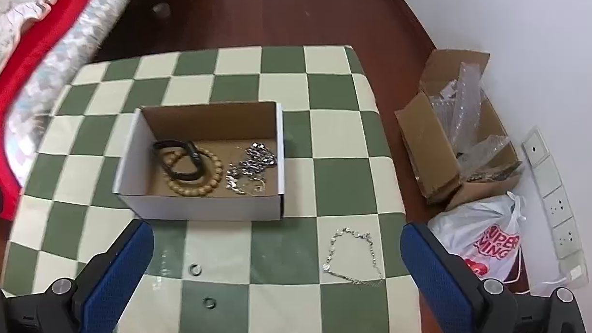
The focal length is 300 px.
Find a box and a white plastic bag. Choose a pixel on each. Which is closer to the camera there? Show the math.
Box: at (223, 128), depth ≈ 38.8 cm
White plastic bag: at (480, 230), depth ≈ 58.0 cm
Compare the depths: 38.8 < 58.0
Closer to the camera: box
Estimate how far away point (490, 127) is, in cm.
75.3
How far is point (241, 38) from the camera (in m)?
1.279
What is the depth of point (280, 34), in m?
1.292
